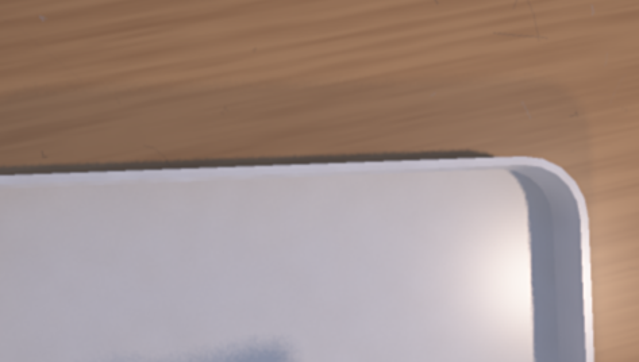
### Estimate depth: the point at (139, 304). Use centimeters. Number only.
22.7

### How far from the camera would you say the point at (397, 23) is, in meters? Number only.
0.239

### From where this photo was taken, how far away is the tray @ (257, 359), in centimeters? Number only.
22.8

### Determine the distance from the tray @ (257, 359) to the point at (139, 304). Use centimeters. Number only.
3.7

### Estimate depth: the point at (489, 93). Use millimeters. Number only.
239

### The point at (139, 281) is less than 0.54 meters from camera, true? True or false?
true

